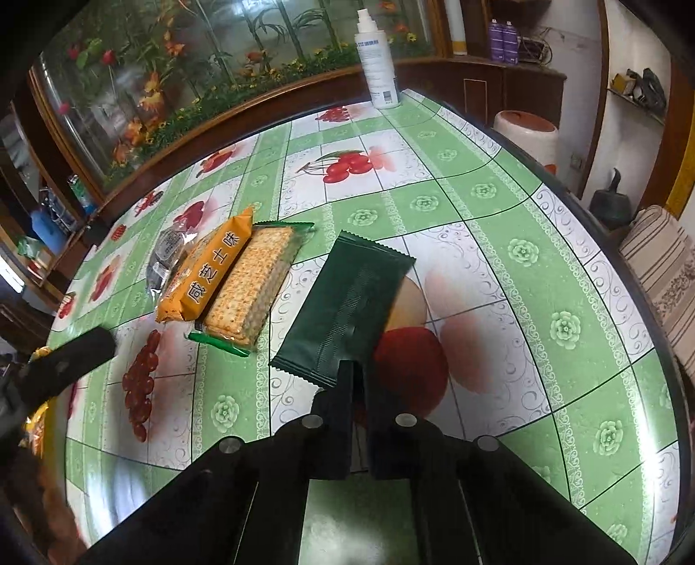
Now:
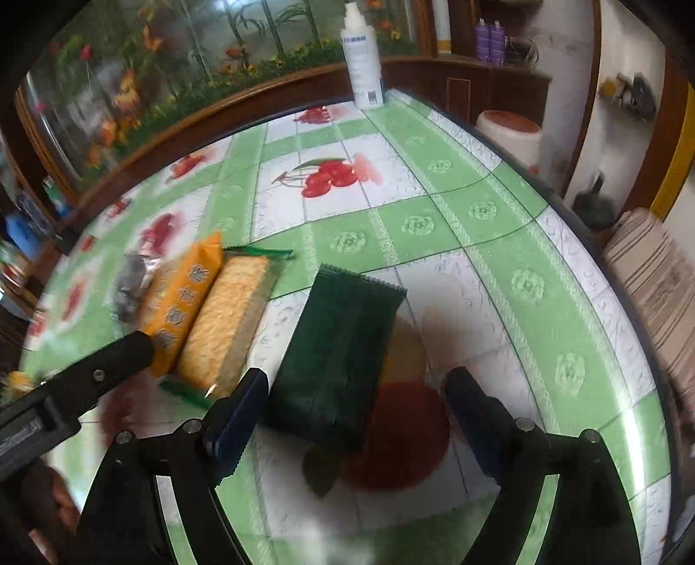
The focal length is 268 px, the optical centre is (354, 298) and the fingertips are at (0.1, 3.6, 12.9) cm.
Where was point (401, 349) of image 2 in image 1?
[405, 301]
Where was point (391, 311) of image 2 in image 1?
[397, 271]
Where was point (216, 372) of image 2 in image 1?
[241, 318]
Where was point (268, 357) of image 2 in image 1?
[288, 310]
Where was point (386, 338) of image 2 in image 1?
[392, 293]
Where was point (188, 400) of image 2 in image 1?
[213, 347]
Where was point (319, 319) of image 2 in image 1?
[333, 273]
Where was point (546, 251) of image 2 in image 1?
[541, 223]
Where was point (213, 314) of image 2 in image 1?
[242, 273]
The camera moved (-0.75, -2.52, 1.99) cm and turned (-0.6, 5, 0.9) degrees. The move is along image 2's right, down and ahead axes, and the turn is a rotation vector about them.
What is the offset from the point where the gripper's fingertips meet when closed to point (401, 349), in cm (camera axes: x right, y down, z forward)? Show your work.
Match in image 1: (405, 301)
Lens distortion: small
Without the rotation = (405, 301) rotated by (0.6, -5, -0.9) degrees = (381, 298)
Shift in y = 298 - 349 = -51 px
Pixels from centre = 298 - 298 = 0 px
Depth = (focal length · move down - pixels from centre · move ahead) / shift = (268 · (-2.52) - 0 · 1.99) / (-51) = (-675.36 - 0) / (-51) = -675.36 / (-51) = 13.2 cm
Right of the camera = (x - centre x) · depth / focal length = (401 - 354) · 13.2 / 268 = 2.3 cm
Down from the camera = (y - centre y) · depth / focal length = (349 - 298) · 13.2 / 268 = 2.5 cm
From the fingertips = (right, down, depth) - fingertips = (2.3, 2.5, 13.2) - (0.1, 3.6, 12.9) = (2.2, -1.1, 0.3) cm
If I closed now, would that point be between the fingertips? maybe
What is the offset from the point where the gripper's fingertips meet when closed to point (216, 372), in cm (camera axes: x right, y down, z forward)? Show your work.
Match in image 1: (241, 318)
Lens distortion: too large to triangulate
Estimated depth ≈ 11.6 cm
Right of the camera ≈ -6.8 cm
Down from the camera ≈ 3.6 cm
From the fingertips = (right, down, depth) - fingertips = (-6.8, 3.6, 11.6) - (0.1, 3.6, 12.9) = (-6.9, 0.0, -1.3) cm
If I closed now, would that point be between the fingertips? no
